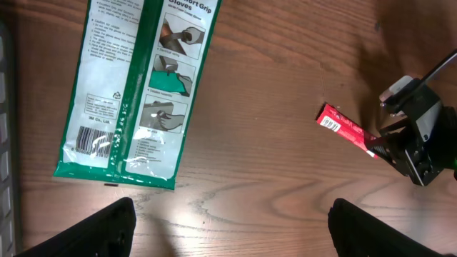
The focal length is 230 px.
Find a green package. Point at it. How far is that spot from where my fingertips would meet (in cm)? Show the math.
Where the fingertips would meet: at (228, 211), depth ≈ 9.5 cm
Green package: at (139, 78), depth ≈ 26.5 cm
Forward = object depth − fingertip depth = 26.5 − 9.5 = 17.0 cm
Right of the fingertips ≈ -10.3 cm
Down from the fingertips ≈ -9.1 cm
Straight-line distance = √(forward² + right² + down²) = √(17.0² + (-10.3)² + (-9.1)²) = 21.9 cm
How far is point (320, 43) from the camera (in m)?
0.343
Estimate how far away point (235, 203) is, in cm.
35.7
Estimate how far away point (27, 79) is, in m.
0.247
